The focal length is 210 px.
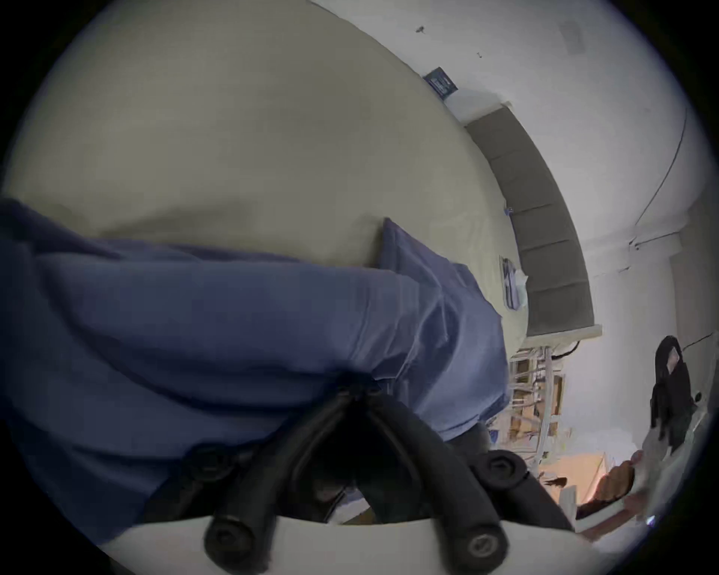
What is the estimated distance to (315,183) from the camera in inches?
5.25

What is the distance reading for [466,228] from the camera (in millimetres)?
325

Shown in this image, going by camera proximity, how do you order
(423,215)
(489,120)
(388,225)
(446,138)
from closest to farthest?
1. (388,225)
2. (423,215)
3. (446,138)
4. (489,120)

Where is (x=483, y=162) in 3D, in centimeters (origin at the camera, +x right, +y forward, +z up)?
(52.0, 69.4, 53.1)

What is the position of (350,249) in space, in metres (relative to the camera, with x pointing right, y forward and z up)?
(-0.007, 0.146, 0.027)

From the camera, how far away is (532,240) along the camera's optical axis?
632mm

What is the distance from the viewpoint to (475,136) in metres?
0.805

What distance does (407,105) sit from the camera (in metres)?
0.305

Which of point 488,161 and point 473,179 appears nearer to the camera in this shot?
point 473,179

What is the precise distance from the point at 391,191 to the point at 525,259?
0.761m

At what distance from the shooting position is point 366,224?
0.160 metres

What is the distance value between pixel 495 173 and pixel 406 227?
0.907 meters

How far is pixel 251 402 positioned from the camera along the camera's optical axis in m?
0.078

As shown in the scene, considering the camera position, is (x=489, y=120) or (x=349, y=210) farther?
(x=489, y=120)

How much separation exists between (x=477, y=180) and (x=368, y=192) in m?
0.525

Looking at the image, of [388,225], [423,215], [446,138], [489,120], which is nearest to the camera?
[388,225]

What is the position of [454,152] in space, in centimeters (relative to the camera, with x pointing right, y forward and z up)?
(23.0, 41.8, 33.3)

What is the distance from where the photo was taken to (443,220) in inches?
10.26

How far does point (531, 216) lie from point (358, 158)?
84.1cm

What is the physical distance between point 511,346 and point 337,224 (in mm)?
584

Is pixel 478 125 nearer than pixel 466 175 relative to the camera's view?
No

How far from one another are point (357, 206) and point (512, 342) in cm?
57.9

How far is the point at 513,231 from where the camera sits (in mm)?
686
